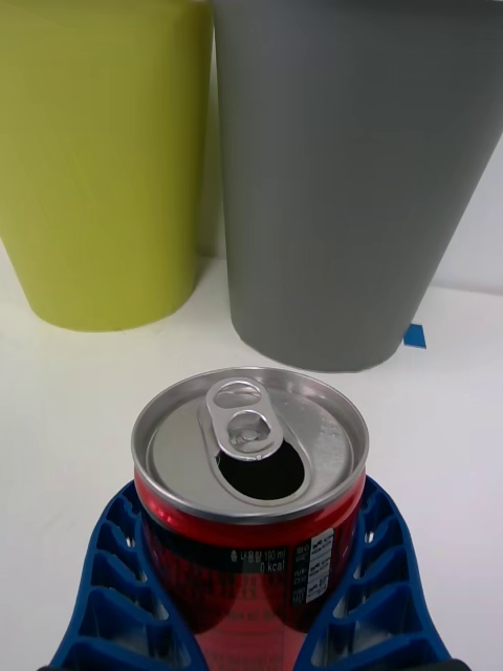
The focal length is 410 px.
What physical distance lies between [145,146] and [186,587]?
258mm

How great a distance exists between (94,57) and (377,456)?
28.4cm

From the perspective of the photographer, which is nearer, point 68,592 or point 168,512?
point 168,512

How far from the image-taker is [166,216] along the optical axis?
31.1 cm

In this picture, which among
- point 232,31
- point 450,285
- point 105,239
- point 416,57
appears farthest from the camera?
point 450,285

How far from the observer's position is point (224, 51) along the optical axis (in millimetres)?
228

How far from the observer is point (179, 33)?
242 mm

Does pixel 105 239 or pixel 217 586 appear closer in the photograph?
pixel 217 586

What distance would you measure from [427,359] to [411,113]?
202 millimetres

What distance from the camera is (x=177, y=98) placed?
0.265 m

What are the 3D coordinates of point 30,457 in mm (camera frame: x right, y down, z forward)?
(-127, 70, 240)

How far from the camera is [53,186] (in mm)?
268

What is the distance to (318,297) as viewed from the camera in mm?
279

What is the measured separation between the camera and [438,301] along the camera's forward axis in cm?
42.2

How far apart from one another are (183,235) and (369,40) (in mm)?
200

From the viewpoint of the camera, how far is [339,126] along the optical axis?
8.17 inches

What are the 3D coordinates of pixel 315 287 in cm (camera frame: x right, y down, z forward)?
(4.6, -3.4, 27.4)

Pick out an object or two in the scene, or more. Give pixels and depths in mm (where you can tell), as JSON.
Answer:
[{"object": "can", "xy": [253, 493]}, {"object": "gray bin", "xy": [351, 179], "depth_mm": 225}, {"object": "light green bin", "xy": [105, 158], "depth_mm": 262}]
